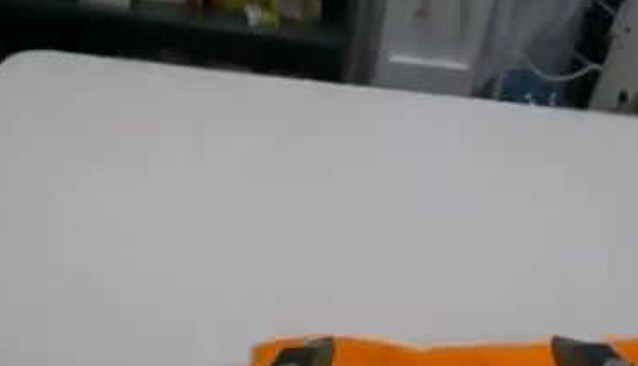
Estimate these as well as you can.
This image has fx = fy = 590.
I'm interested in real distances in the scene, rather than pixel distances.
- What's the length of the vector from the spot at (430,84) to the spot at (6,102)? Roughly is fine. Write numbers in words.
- one thousand three hundred fifteen millimetres
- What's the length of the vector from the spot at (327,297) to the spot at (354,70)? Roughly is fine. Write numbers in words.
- one thousand four hundred seventy-six millimetres
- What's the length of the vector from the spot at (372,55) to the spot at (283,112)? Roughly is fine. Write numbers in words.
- one thousand one hundred seventy millimetres
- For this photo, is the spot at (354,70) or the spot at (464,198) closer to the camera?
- the spot at (464,198)
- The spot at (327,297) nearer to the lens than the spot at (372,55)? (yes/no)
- yes
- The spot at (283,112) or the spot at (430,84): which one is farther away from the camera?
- the spot at (430,84)
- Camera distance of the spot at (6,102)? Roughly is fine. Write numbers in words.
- five hundred twenty-eight millimetres
